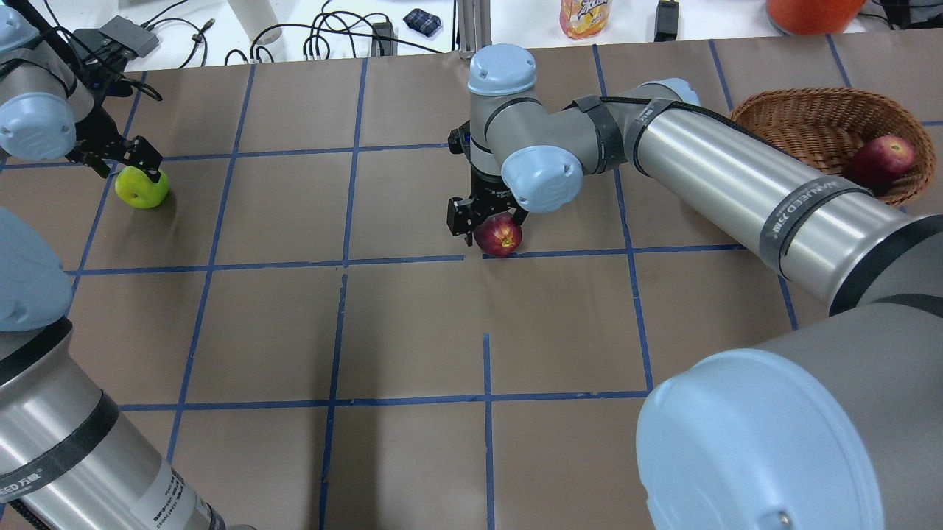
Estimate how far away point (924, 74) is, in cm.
99.2
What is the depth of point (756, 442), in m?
0.204
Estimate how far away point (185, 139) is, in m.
1.035
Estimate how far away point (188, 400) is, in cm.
80.6
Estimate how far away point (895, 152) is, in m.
0.831
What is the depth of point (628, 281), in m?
0.851
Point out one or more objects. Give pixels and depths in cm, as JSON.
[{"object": "orange drink bottle", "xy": [578, 20], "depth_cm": 114.8}]
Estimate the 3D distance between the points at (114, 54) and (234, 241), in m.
0.693
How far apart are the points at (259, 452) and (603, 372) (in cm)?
53.3
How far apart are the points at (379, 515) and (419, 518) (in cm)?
5.8
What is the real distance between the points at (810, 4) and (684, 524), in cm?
120.9
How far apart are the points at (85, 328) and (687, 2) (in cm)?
141.3
